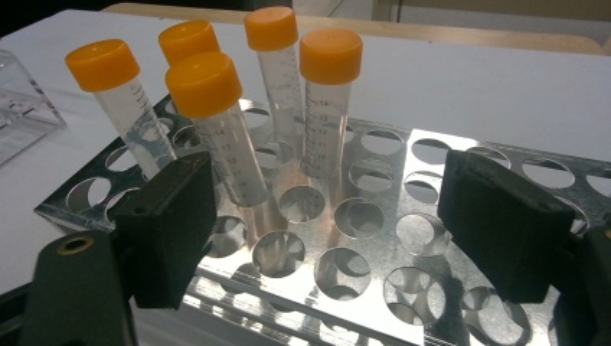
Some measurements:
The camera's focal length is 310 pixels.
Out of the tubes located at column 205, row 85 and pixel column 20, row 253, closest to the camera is the tubes located at column 205, row 85.
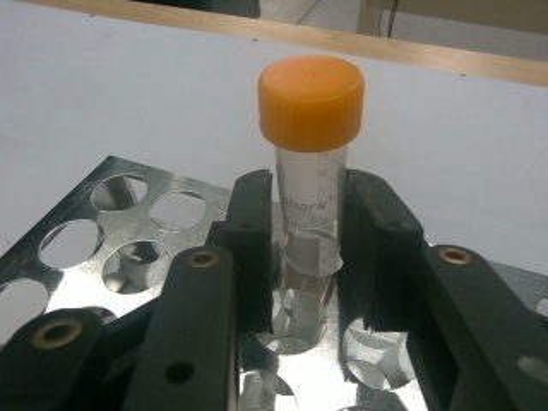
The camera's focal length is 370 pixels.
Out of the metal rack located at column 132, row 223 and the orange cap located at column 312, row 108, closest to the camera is the orange cap.
